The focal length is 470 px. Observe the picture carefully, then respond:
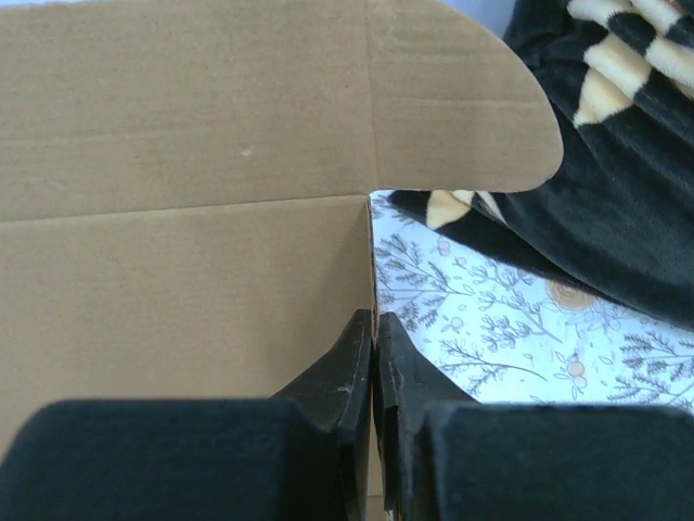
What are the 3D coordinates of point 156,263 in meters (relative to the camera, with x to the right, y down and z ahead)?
(-0.069, 0.001, 0.175)

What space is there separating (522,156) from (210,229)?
10.5 cm

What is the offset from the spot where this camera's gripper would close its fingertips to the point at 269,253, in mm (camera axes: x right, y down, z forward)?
(-36, -22, 18)

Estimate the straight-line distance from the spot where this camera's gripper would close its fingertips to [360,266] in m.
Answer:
0.03

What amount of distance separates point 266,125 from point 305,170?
0.70 inches

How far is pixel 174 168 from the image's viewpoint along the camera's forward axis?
15.1 centimetres

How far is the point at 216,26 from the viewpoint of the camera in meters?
0.13

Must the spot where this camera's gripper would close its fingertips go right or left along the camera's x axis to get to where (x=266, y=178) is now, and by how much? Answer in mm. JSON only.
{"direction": "left", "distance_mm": 35}

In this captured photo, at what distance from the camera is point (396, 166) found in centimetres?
14.5

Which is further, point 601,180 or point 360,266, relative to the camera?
point 601,180

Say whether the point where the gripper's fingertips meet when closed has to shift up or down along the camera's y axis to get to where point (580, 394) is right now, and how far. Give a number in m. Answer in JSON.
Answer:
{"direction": "down", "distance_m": 0.078}

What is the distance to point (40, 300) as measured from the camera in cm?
19.0

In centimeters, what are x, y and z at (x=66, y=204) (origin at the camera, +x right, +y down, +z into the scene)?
(-9.4, -1.9, 16.4)

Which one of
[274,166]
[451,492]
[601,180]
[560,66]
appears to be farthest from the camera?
[560,66]

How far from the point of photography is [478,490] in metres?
0.03

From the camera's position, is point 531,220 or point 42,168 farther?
point 531,220

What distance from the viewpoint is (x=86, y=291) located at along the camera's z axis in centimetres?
18.6

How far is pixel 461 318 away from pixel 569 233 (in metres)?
0.10

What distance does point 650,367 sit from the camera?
33.2 cm

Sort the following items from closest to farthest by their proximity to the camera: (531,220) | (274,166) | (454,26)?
(454,26)
(274,166)
(531,220)

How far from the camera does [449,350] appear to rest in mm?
357

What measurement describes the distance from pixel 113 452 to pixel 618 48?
336 millimetres

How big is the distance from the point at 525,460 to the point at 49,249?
0.19m

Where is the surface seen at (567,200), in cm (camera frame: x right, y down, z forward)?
(15.8, -4.3, 32.4)

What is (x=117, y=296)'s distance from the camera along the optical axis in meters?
0.19

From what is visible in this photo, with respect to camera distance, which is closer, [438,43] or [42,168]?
[438,43]

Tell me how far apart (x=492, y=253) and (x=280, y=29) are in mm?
299
